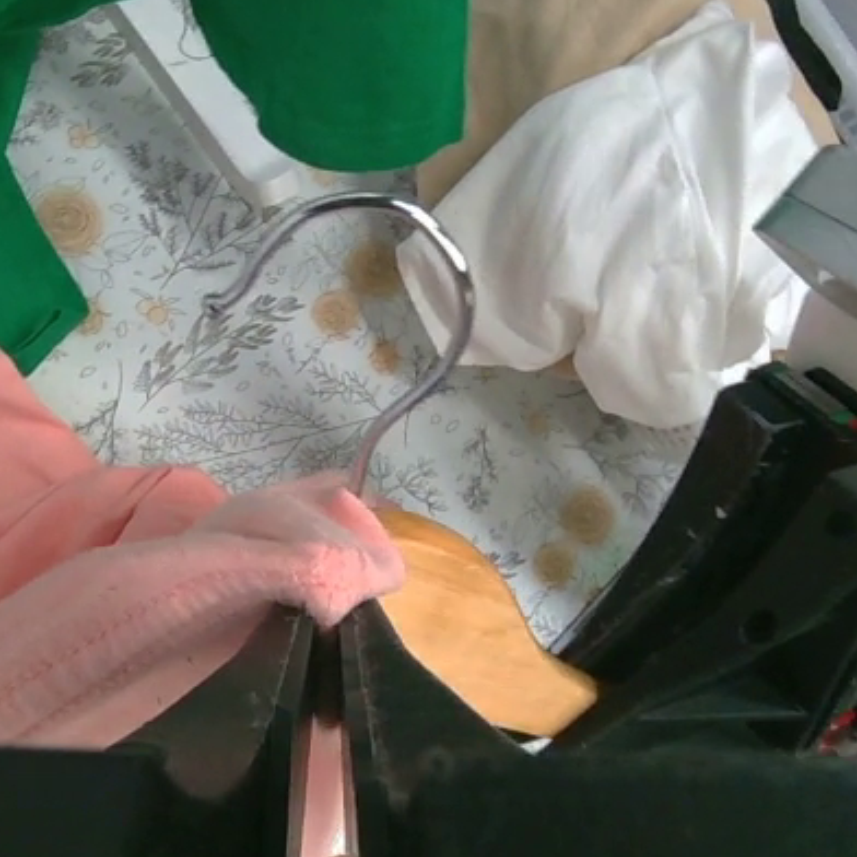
* **measured fingertip distance to the tan garment located at (558, 18):** 36 centimeters
* **lateral move to align with the hook:** left by 6 centimeters
